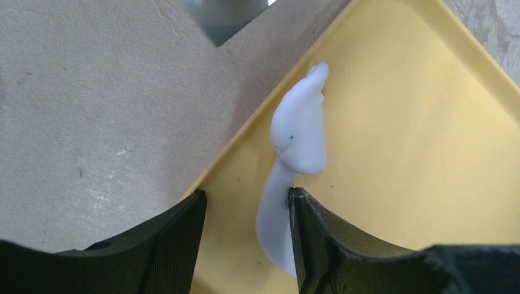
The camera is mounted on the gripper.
Tell me how far the end effector's fingertips are from the yellow tray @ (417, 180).
Options: 37.0 centimeters | 20.1 centimeters | 10.9 centimeters | 5.9 centimeters
10.9 centimeters

